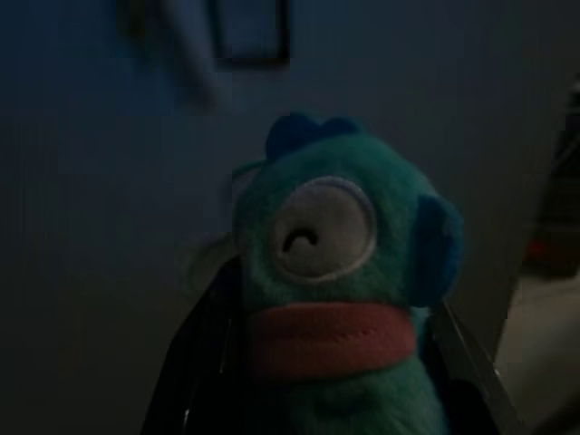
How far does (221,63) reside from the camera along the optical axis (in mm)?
295

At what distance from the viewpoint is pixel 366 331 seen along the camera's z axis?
0.068 metres

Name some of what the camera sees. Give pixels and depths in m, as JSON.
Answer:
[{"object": "teal plush keychain", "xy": [340, 273], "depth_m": 0.072}]

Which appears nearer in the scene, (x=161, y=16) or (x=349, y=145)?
(x=349, y=145)

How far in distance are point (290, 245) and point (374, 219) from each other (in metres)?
0.018

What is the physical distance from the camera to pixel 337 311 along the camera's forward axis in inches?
2.72

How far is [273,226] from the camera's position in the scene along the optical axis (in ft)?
0.262

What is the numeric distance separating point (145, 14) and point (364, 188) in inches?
10.42

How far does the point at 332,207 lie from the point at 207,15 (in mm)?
257

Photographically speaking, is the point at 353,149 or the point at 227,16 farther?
the point at 227,16

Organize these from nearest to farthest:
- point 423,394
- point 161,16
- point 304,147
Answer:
1. point 423,394
2. point 304,147
3. point 161,16

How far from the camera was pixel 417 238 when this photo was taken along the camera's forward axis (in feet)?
0.241

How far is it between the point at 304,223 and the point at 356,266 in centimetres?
1.4

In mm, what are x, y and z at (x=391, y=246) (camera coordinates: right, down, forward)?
(20, 5, 73)

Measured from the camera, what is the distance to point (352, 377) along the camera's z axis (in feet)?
0.218

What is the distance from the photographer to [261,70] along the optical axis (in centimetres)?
30.5

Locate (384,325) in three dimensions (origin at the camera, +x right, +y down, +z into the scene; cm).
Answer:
(1.8, 2.0, 6.9)

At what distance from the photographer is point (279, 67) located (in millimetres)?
307
